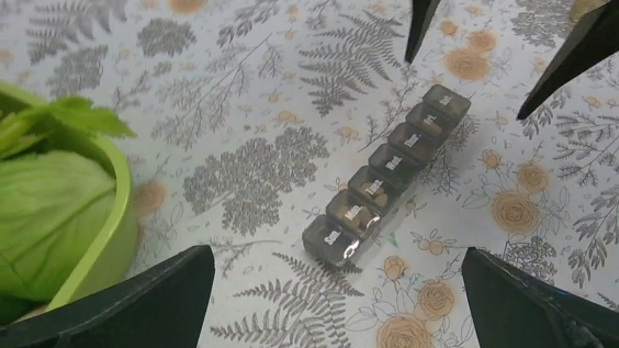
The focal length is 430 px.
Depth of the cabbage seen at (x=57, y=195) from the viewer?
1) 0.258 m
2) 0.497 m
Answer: 1
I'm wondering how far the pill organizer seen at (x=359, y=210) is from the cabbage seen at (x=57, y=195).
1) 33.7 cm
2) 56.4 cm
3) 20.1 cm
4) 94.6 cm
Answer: 3
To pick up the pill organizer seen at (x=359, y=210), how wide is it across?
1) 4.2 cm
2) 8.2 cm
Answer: 1
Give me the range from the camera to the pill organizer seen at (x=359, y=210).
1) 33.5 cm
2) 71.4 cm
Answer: 1
